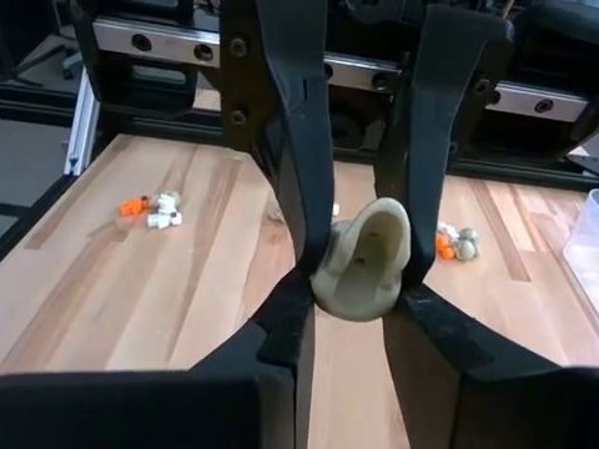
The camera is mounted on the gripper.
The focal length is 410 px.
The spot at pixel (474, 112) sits 12.9 cm from the camera.
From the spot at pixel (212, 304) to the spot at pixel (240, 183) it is 19.6 cm.
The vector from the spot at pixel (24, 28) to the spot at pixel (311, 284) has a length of 322.6 cm.
